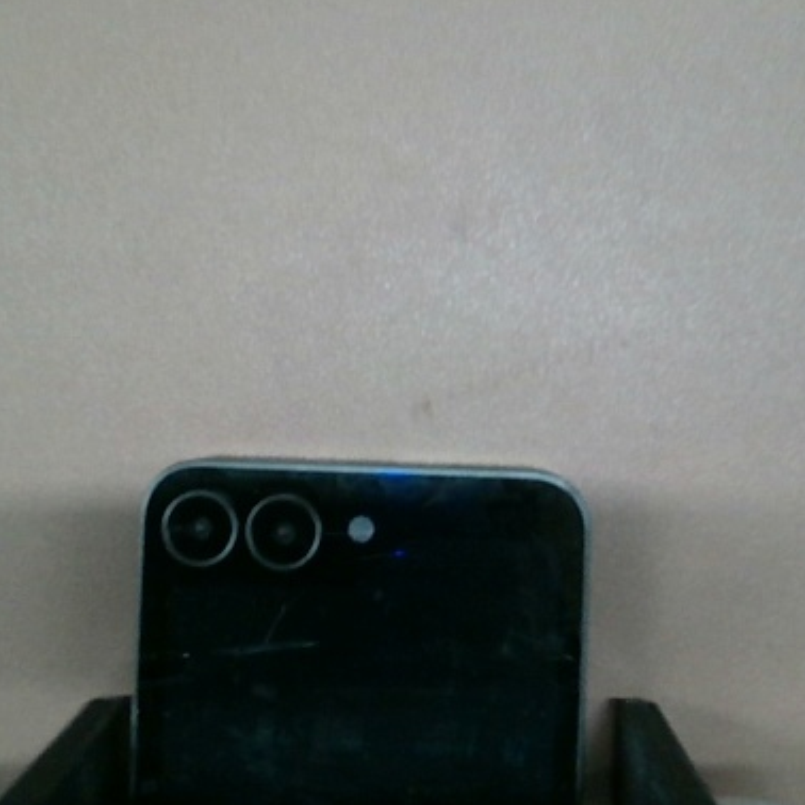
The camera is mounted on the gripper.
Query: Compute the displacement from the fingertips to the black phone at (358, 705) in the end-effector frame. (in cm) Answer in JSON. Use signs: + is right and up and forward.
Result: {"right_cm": -0.1, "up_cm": 1.8, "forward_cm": -3.3}
